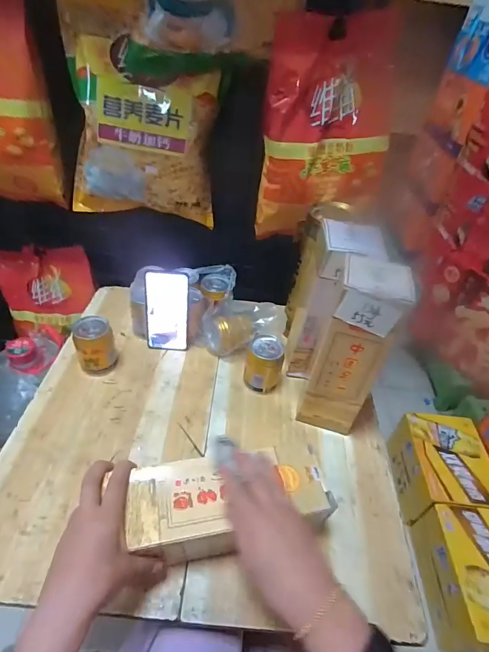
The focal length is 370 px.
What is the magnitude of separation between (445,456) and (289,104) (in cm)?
98.8

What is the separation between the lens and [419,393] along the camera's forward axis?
1.430m

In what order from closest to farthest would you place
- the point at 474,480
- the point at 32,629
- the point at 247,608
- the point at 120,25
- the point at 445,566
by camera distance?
1. the point at 32,629
2. the point at 247,608
3. the point at 120,25
4. the point at 445,566
5. the point at 474,480

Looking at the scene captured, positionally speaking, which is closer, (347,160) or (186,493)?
(186,493)

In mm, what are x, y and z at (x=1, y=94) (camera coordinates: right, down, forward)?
(-403, -385, 620)

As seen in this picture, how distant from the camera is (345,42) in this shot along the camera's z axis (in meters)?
0.579

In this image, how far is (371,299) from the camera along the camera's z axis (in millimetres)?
464

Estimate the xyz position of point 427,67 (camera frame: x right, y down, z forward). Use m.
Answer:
(0.800, -1.134, 1.633)

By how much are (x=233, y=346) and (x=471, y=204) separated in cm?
114.3

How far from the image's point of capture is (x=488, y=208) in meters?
1.090

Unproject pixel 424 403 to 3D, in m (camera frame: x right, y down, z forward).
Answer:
(0.688, 0.297, 1.423)

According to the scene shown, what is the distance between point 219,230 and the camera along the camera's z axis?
93.4 cm

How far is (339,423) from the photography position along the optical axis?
23.54 inches

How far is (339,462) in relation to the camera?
23.20 inches

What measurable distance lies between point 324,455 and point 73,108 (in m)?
0.728

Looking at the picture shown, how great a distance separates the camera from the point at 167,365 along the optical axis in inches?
27.52

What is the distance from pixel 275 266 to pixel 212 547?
0.709 m

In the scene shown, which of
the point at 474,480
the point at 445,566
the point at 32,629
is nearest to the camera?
the point at 32,629

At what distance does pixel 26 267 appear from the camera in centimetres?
88.4

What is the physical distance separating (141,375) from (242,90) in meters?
0.618

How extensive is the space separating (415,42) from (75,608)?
213.1 centimetres

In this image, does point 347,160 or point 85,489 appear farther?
point 347,160

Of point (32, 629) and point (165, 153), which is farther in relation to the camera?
point (165, 153)
